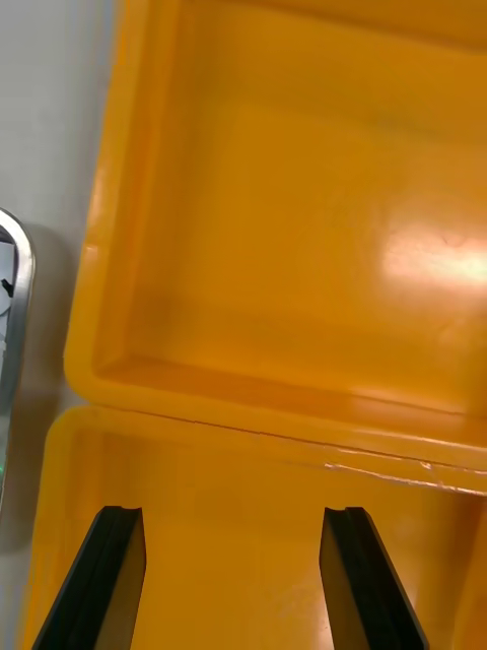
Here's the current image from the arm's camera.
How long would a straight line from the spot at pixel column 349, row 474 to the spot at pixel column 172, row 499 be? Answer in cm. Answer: I get 13.9 cm.
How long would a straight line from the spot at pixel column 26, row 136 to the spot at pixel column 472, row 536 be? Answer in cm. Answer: I get 46.0 cm.
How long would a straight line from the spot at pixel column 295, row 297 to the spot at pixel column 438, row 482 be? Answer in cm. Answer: I get 15.4 cm.
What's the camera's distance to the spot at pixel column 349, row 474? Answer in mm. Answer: 311 mm, roughly.
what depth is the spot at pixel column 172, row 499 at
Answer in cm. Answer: The depth is 31.0 cm.
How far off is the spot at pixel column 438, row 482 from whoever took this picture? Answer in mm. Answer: Around 246 mm.
